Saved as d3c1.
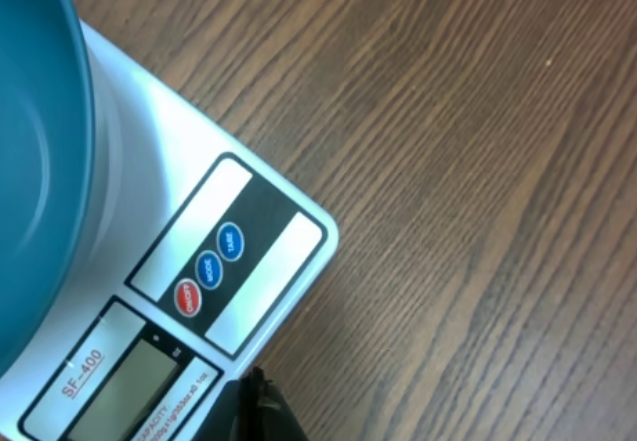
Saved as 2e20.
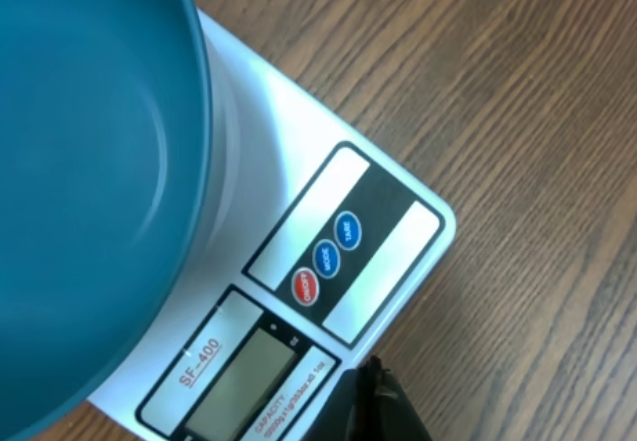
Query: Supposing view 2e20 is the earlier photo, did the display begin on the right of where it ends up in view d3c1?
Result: yes
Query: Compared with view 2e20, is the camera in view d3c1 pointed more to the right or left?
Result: right
